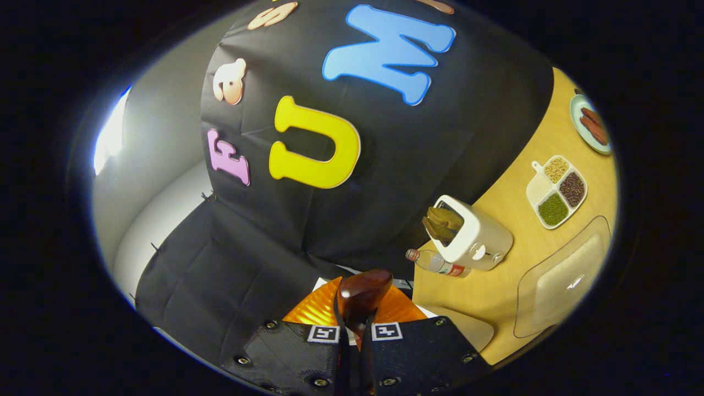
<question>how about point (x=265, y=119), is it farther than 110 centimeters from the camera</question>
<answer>No</answer>
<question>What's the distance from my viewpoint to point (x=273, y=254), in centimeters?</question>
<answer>77.3</answer>
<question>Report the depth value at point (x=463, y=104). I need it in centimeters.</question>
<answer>30.1</answer>
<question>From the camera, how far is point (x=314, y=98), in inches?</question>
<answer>15.7</answer>
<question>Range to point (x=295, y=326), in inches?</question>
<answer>2.4</answer>
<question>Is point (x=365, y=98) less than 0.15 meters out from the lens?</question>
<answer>No</answer>
